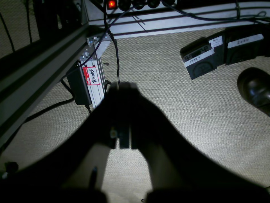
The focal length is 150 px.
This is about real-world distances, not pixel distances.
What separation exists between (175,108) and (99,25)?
0.460m

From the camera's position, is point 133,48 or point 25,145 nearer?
point 133,48

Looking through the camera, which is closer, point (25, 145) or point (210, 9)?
point (210, 9)

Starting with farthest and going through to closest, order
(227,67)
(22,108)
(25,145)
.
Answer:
1. (25,145)
2. (227,67)
3. (22,108)

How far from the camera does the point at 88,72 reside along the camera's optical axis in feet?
1.783

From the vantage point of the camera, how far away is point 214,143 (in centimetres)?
82.4

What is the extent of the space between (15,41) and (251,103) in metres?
0.936

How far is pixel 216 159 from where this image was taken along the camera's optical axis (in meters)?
0.898

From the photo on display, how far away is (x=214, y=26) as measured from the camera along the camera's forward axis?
45.1cm

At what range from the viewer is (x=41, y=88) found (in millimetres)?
229

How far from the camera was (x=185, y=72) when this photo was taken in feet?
1.976

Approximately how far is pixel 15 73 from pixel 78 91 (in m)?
0.402

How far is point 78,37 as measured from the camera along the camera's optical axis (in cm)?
36.4

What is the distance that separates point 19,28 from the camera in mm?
536

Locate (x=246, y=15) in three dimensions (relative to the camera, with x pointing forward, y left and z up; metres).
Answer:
(0.433, -0.305, 0.234)

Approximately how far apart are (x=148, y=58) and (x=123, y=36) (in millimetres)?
136

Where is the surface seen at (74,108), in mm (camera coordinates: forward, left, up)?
(723, 289, -34)

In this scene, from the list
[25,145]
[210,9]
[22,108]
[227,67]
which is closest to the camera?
[22,108]

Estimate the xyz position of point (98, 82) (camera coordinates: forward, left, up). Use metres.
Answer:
(0.566, 0.138, 0.071)

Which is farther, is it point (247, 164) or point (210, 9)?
point (247, 164)

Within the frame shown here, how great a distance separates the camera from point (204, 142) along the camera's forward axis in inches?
32.34

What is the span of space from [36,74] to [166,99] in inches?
21.24

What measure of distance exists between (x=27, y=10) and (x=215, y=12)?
589 millimetres
